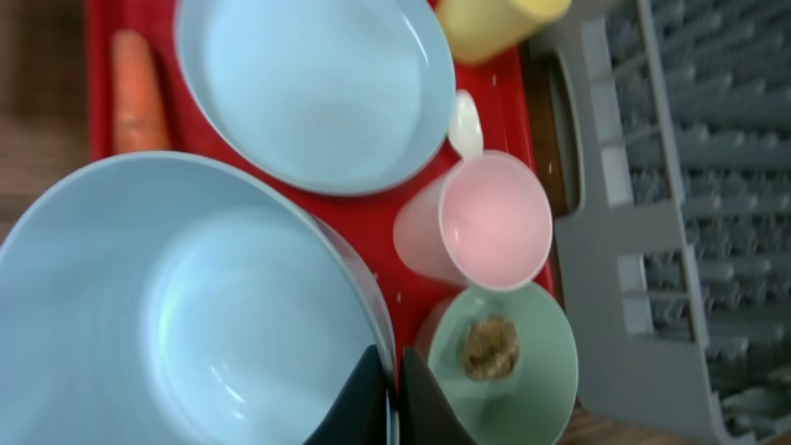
Would the orange carrot survive a crop that discards everything to the right of the gripper?
Yes.

Cropping away the half of the image with the orange carrot, which half would be kept, right or left?
Right.

